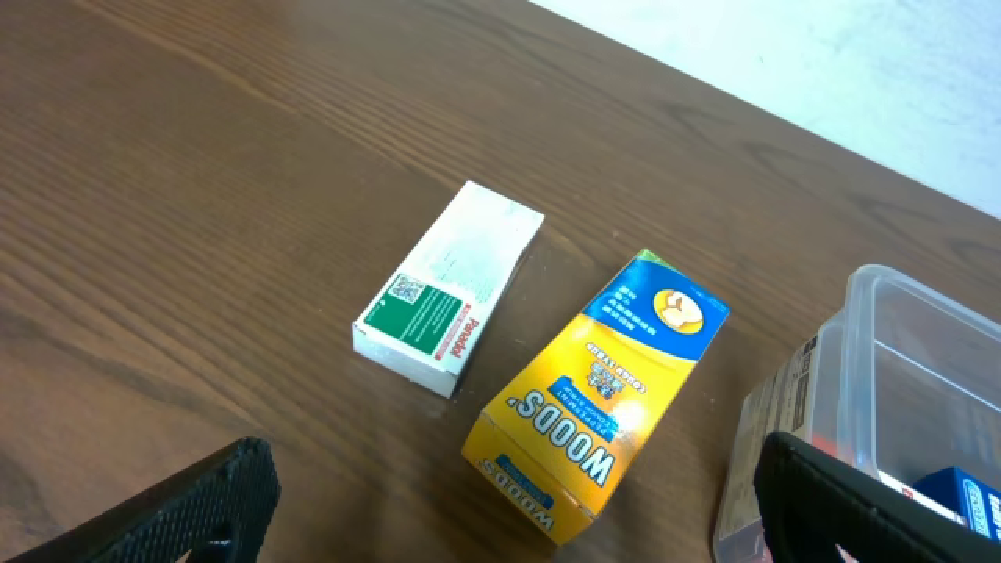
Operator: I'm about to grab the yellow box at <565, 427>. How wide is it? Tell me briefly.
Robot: Roughly 0.054 m.
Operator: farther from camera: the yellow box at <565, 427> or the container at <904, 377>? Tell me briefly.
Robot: It's the container.
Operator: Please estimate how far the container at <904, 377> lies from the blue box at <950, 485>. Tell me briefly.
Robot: Looks like 0.056 m.
